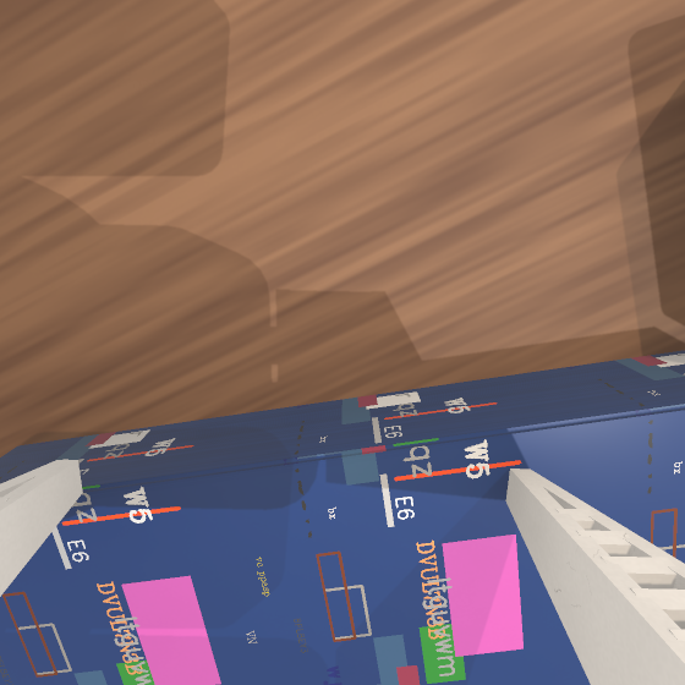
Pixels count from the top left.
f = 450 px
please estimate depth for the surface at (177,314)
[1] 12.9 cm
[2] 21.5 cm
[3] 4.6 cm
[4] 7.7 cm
[1]
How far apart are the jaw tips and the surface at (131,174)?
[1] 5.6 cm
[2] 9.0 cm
[2]
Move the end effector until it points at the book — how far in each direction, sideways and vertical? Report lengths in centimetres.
Right: 1.1 cm; down: 1.5 cm.
